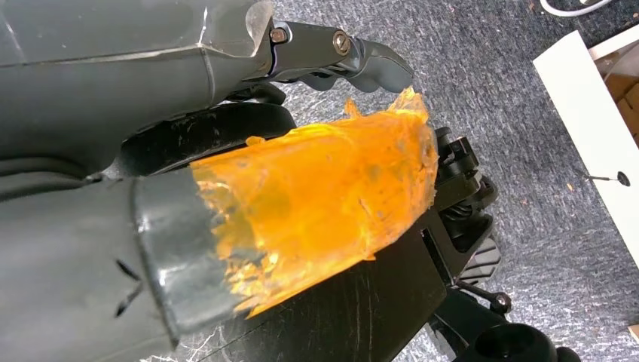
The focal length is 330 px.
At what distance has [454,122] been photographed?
49.3 centimetres
